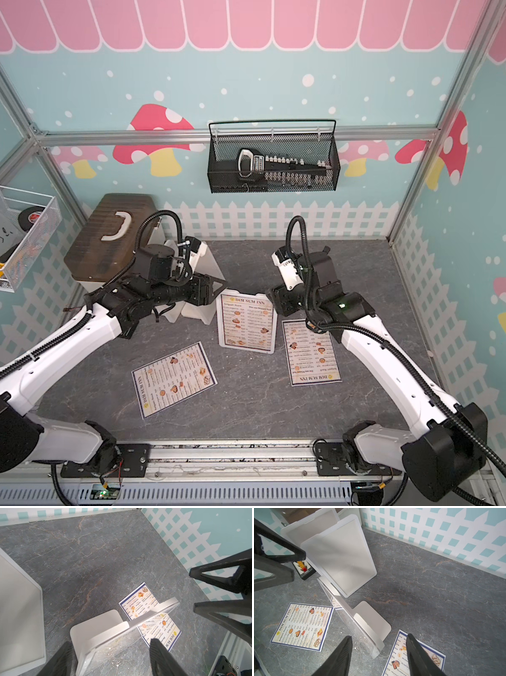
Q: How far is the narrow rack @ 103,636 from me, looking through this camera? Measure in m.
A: About 0.141 metres
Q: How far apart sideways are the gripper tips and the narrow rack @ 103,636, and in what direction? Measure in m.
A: Left 0.007 metres
